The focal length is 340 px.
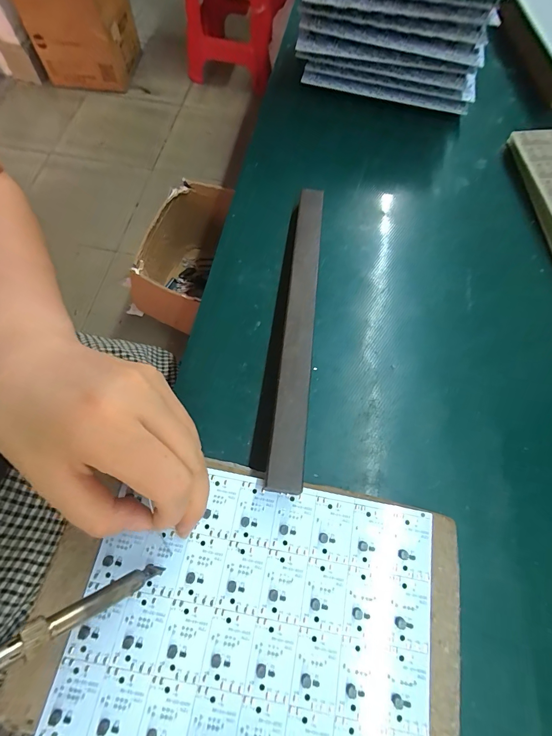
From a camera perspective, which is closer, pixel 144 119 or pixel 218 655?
pixel 218 655

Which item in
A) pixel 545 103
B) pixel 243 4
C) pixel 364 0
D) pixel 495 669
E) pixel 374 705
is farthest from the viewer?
pixel 243 4

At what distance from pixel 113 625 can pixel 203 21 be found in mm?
1887

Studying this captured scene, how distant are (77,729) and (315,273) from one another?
0.268m

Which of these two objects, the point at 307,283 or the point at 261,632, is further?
the point at 307,283

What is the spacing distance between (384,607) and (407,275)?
227 millimetres

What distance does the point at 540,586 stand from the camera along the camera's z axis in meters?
0.196

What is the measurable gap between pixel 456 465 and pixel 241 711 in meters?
0.174

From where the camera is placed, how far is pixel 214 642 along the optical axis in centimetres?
16.4

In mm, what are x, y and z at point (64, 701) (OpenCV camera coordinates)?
(-93, 147, 152)

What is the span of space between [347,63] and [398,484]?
0.377 meters

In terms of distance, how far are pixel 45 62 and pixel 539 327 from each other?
183.2cm

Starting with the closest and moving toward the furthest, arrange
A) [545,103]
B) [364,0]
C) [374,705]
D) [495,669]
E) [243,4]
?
[374,705] → [495,669] → [364,0] → [545,103] → [243,4]

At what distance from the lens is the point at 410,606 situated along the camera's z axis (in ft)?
0.566

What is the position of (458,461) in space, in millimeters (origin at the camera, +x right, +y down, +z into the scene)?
(118, 60, 222)

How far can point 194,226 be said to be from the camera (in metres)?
1.023

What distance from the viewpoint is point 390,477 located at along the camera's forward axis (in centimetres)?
21.5

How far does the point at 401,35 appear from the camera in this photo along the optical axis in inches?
12.07

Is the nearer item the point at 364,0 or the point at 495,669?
the point at 495,669

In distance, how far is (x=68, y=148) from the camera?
123.3 cm

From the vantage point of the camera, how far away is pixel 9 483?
0.232m

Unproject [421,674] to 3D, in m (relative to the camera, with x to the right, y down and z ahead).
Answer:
(0.069, 0.144, 0.162)

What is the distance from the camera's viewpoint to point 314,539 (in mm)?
183
